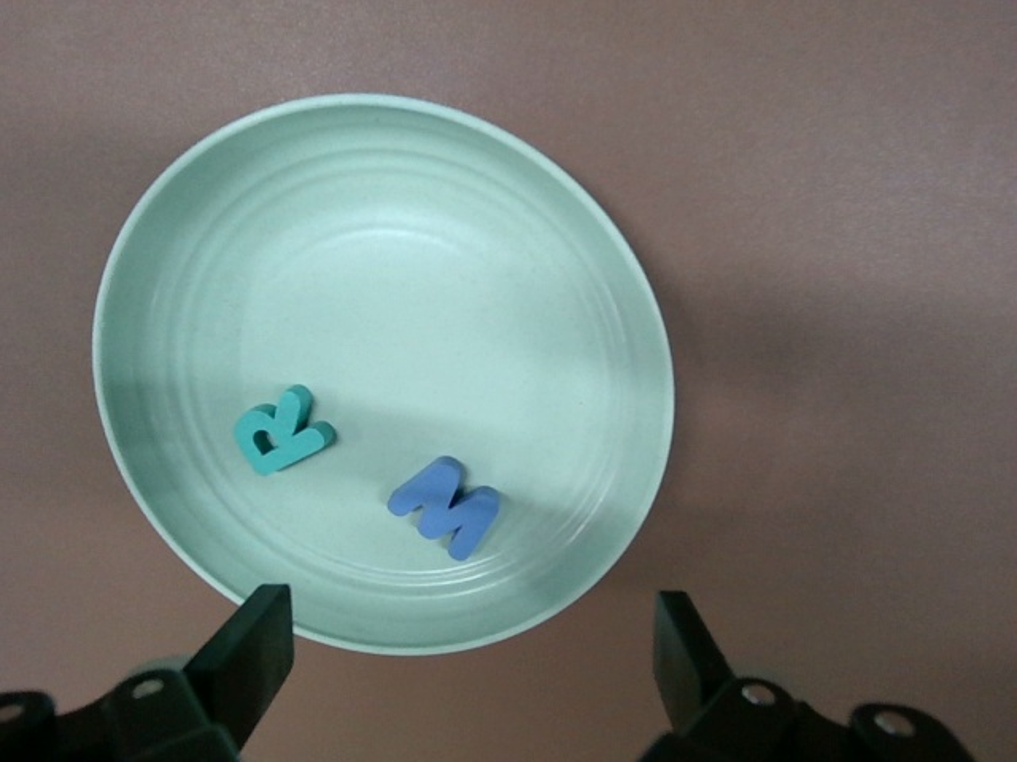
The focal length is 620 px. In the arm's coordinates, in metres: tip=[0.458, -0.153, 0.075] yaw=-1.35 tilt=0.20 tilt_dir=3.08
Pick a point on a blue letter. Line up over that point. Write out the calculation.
Blue letter: pixel (448, 507)
Where the gripper would land: (496, 499)
Error right in the image ≈ -0.018 m
Error up in the image ≈ -0.004 m
Image right, in the arm's axes = (cos(yaw), sin(yaw)) = (cos(-1.35), sin(-1.35)) = (0.219, -0.976)
Image up, in the arm's axes = (-sin(yaw), cos(yaw)) = (0.976, 0.219)
Move = error right × image right + error up × image up = -0.018 × (0.219, -0.976) + (-0.004) × (0.976, 0.219) = (-0.008, 0.017) m
Target = tip + move = (0.458, -0.153) + (-0.008, 0.017) = (0.450, -0.136) m
Distance to move = √((-0.008)² + 0.017²) = 0.019 m
Lined up to begin with (within 0.02 m)? 0.019 < 0.02, so yes
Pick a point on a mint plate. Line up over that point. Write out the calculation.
Mint plate: pixel (382, 254)
Where the gripper would land: (496, 499)
Error right in the image ≈ -0.038 m
Error up in the image ≈ 0.092 m
Image right, in the arm's axes = (cos(yaw), sin(yaw)) = (cos(-1.35), sin(-1.35)) = (0.219, -0.976)
Image up, in the arm's axes = (-sin(yaw), cos(yaw)) = (0.976, 0.219)
Move = error right × image right + error up × image up = -0.038 × (0.219, -0.976) + 0.092 × (0.976, 0.219) = (0.081, 0.057) m
Target = tip + move = (0.458, -0.153) + (0.081, 0.057) = (0.539, -0.096) m
Distance to move = √(0.081² + 0.057²) = 0.099 m
Lined up to begin with (within 0.02 m)? 0.099 ≥ 0.02, so no
